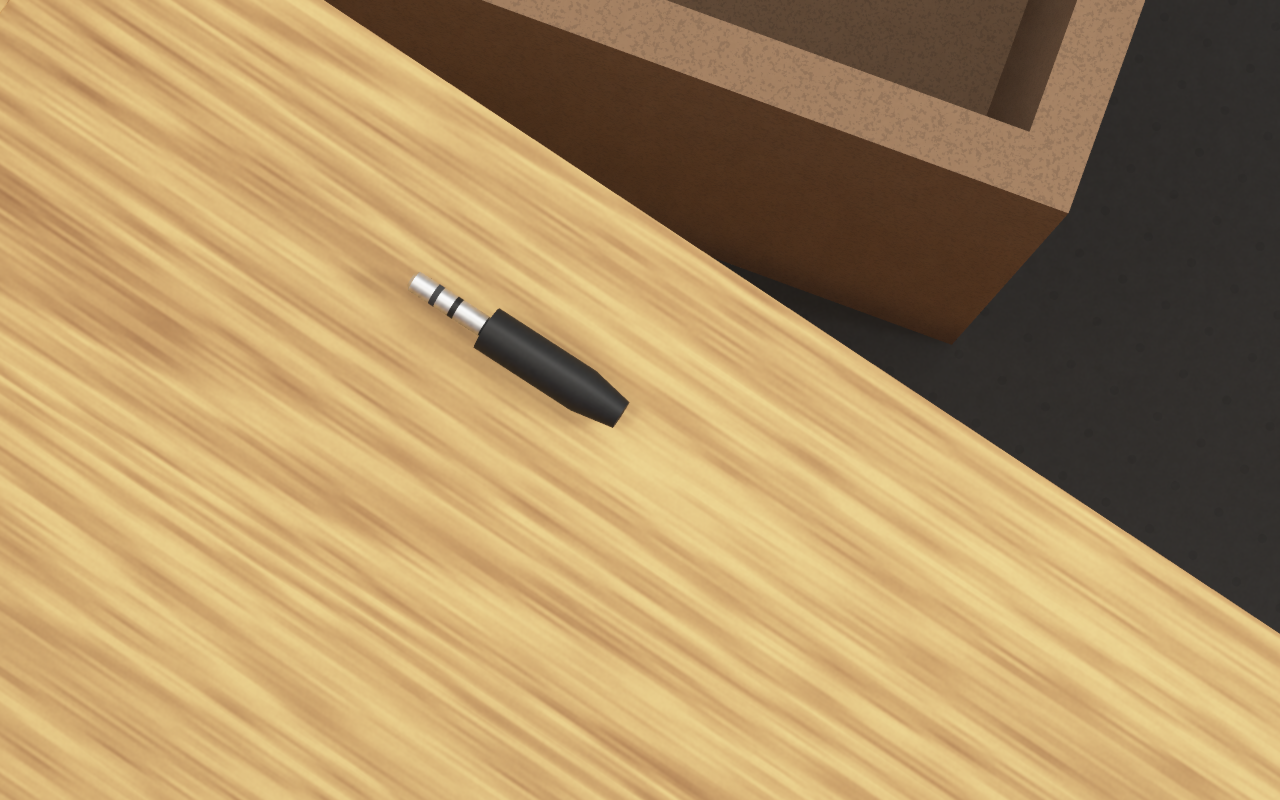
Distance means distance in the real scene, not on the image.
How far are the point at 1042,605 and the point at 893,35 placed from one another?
335 mm

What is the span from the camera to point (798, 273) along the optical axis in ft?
2.486

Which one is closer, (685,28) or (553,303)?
(553,303)

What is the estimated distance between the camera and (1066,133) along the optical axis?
0.564m

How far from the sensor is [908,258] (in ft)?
2.219

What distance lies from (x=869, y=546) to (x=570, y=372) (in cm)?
5.4

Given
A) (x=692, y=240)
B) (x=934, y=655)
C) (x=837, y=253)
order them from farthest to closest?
(x=692, y=240)
(x=837, y=253)
(x=934, y=655)

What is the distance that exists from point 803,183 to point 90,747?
22.1cm

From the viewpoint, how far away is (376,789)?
1.553 feet

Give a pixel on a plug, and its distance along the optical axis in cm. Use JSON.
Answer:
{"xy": [528, 355], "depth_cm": 47.2}

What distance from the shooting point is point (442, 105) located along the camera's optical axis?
483mm

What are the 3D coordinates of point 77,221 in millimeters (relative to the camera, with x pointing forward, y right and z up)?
(482, -88, 28)

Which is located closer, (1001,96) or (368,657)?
(368,657)

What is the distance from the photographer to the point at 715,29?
567 millimetres

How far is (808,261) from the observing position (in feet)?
2.405

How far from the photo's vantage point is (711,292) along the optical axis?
480 millimetres

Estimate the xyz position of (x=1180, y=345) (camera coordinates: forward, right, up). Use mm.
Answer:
(782, 138, 14)

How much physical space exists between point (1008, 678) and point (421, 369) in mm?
103
